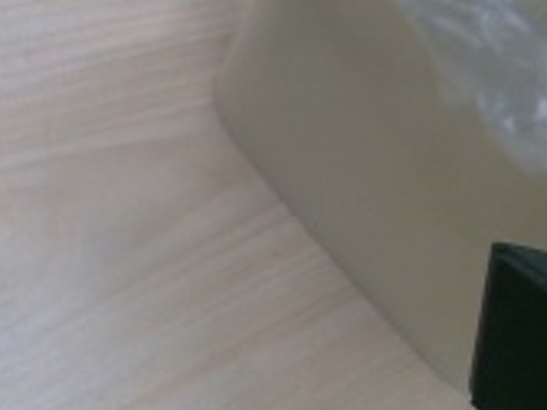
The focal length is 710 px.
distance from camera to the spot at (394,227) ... 20.1 centimetres
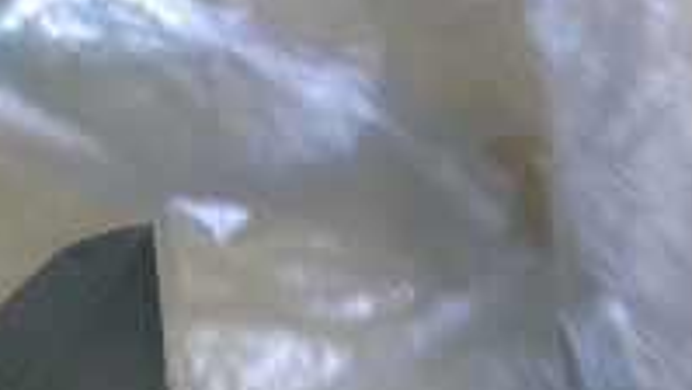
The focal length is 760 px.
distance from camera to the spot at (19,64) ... 11.3 centimetres
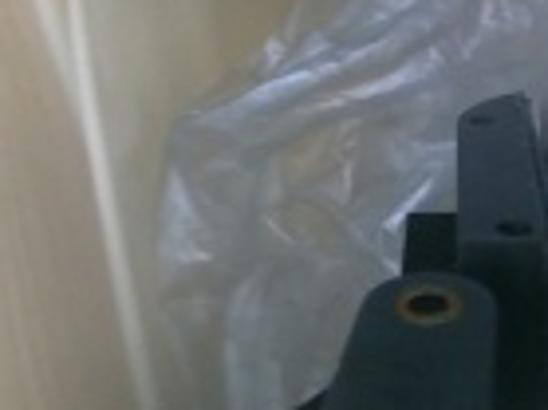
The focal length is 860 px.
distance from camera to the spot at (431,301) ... 7.1 centimetres
